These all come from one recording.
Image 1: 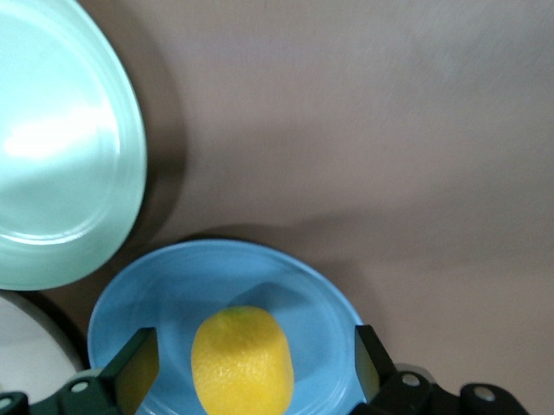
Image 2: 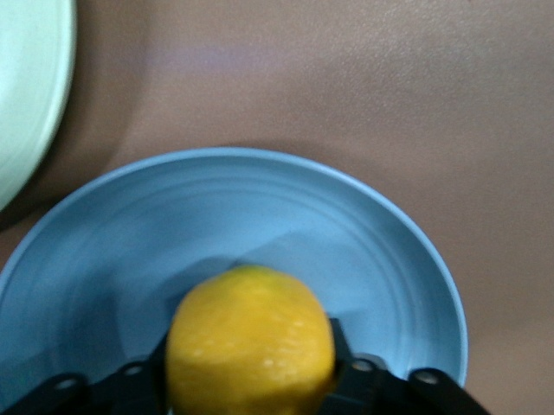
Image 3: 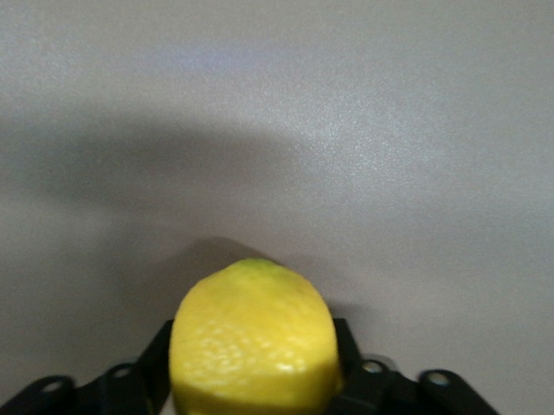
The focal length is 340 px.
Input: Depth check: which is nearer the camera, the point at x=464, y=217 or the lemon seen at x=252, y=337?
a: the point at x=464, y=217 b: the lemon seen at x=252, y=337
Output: b
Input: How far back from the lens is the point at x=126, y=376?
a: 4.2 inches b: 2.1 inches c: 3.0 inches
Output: a
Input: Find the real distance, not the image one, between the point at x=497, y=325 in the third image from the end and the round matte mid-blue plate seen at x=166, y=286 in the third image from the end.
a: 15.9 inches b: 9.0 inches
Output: b
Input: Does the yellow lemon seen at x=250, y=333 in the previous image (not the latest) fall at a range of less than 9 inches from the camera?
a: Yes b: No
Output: a
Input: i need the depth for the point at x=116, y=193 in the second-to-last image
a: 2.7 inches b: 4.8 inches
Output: b
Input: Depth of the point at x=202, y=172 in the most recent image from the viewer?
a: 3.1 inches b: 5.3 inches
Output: b
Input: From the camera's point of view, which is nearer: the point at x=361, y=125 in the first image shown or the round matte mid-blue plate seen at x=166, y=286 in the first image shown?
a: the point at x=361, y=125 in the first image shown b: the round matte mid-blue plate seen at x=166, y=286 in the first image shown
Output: a
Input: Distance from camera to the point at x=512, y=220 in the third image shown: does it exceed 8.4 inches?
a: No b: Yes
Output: a
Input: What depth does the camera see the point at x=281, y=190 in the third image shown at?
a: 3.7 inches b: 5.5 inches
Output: b
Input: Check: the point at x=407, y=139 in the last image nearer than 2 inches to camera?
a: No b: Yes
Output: a
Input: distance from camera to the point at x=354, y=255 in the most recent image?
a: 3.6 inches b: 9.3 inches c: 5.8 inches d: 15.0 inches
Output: c
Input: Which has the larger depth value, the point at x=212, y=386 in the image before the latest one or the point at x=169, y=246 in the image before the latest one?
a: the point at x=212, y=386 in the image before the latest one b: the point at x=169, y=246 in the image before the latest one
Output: b
